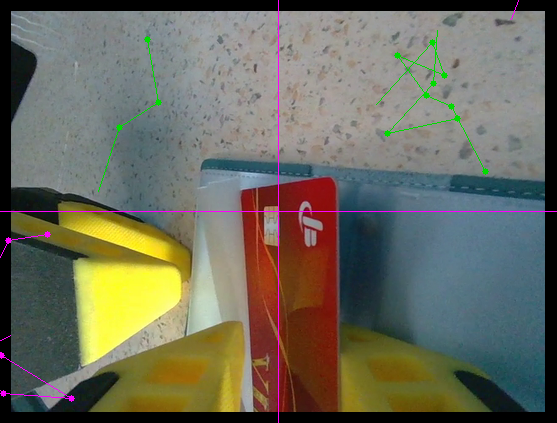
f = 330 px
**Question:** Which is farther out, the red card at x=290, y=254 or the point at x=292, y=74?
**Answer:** point at x=292, y=74

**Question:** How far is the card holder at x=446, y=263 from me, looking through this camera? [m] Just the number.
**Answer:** 0.081

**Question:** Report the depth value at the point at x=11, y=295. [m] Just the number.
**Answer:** 0.095

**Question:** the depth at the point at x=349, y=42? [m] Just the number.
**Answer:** 0.104

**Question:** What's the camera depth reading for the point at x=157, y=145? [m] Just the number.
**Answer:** 0.180

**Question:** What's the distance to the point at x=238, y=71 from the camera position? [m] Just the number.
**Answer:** 0.138

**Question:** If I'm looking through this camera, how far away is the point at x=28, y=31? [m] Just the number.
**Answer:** 0.383

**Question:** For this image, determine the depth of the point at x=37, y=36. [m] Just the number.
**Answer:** 0.354

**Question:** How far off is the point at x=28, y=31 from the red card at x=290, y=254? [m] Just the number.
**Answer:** 0.473

